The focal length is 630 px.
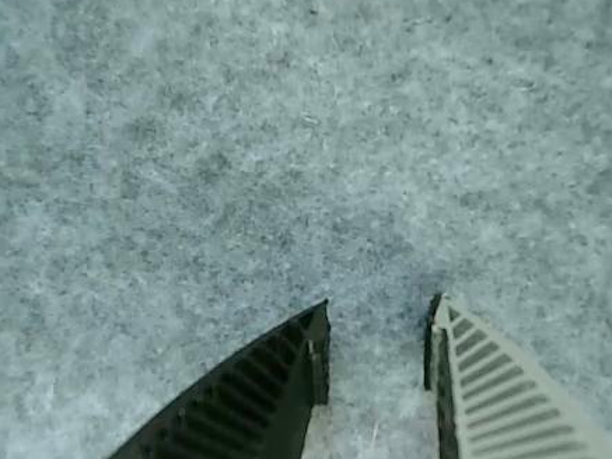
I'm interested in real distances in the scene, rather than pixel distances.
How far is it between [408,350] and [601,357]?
3.7 centimetres

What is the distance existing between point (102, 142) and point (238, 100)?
0.028 metres

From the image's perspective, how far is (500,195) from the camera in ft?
0.385

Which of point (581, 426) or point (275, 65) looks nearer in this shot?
point (581, 426)

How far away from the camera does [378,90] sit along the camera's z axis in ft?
0.389

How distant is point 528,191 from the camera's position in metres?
0.117

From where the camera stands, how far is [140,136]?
126mm

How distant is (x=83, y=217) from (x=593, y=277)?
3.94 inches

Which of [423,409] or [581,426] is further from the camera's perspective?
[423,409]

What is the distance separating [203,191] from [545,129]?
0.218ft

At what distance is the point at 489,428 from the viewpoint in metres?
0.086

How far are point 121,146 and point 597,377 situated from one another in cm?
10.3

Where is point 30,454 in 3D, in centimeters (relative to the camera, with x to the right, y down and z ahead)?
(-5.7, 4.7, 13.8)

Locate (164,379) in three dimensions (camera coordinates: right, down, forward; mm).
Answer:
(-29, 31, 131)

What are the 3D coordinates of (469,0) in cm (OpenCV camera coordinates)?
(3.0, -4.2, 11.4)

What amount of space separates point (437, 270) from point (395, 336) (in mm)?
15

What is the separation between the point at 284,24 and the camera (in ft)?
0.392

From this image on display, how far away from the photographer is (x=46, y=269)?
132 mm

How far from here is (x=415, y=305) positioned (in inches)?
4.81

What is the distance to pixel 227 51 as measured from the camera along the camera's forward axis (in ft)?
0.399
